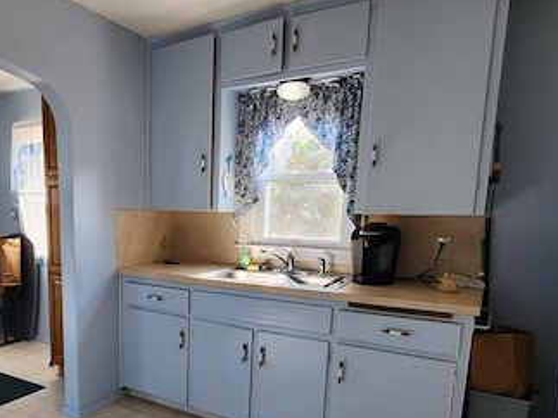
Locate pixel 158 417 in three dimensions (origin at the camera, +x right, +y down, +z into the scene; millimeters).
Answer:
(-770, 1329, 2546)

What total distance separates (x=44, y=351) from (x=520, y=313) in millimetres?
3589

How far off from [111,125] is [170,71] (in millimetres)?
526

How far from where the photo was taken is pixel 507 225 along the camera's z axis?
8.44 ft

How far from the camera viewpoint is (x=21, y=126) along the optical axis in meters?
3.83

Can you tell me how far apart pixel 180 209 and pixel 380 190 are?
1224 millimetres

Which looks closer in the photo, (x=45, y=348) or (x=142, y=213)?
(x=142, y=213)

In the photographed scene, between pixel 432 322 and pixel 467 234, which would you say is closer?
pixel 432 322

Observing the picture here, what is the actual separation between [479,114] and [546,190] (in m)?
0.58

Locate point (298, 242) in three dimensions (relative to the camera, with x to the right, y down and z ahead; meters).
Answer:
(0.09, 0.24, 2.96)

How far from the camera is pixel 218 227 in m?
3.14

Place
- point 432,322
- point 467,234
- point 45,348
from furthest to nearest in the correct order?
point 45,348 > point 467,234 > point 432,322

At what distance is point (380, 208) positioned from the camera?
241 centimetres

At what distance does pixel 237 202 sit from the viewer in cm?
292

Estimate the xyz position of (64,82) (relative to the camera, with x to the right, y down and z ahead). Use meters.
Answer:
(-1.19, -0.69, 2.33)

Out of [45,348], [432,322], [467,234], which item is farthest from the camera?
[45,348]

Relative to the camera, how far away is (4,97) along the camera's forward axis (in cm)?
399

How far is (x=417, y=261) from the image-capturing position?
2.65 m

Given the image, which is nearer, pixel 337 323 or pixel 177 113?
pixel 337 323

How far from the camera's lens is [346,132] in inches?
105

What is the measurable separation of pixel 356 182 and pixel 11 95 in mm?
3437

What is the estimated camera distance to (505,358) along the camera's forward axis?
7.16ft

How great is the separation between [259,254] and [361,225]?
75 centimetres
